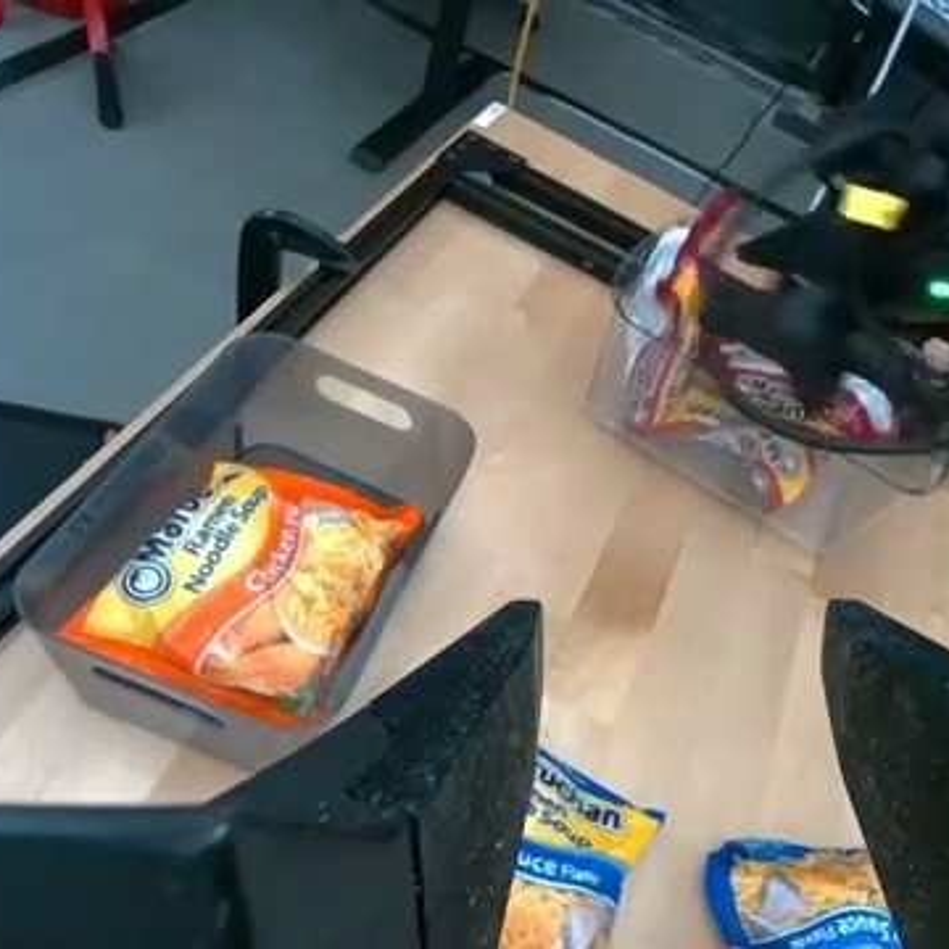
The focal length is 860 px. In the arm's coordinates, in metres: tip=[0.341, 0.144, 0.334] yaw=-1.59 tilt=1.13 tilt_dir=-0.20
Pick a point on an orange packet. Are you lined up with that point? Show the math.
Orange packet: at (257, 586)
Where the gripper would land if lowered straight down: below the picture
Offset right in the picture ≈ -0.083 m
Offset up in the picture ≈ 0.178 m
Picture right, in the arm's axes = (cos(yaw), sin(yaw)) = (cos(-1.59), sin(-1.59)) = (-0.019, -1.000)
Picture up, in the arm's axes = (-sin(yaw), cos(yaw)) = (1.000, -0.019)
Move = offset right * picture right + offset up * picture up = -0.083 * (-0.019, -1.000) + 0.178 * (1.000, -0.019) = (0.180, 0.080) m
Goal = tip + move = (0.341, 0.144) + (0.180, 0.080) = (0.521, 0.224) m
Length of the move = sqrt(0.180^2 + 0.080^2) = 0.197 m
Lined up (within 0.02 m)? 0.197 >= 0.02, so no
